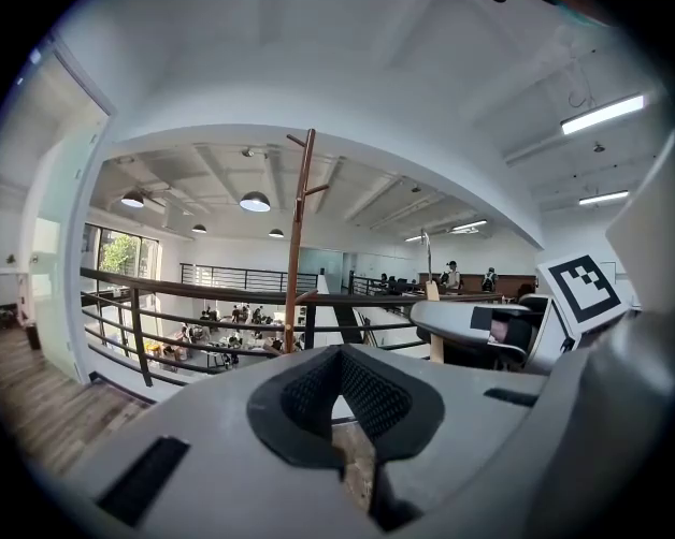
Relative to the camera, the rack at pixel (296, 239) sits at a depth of 0.56 metres.
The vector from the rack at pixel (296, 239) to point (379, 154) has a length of 1.21 metres.
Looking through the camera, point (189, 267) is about 5.12 metres away.
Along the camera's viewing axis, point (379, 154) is 1.20 metres out.
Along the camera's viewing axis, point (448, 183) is 1.42 metres out.
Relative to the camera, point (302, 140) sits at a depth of 1.09 metres.
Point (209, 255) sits 5.39 metres from the camera.
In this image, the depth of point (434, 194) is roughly 3.97 metres.
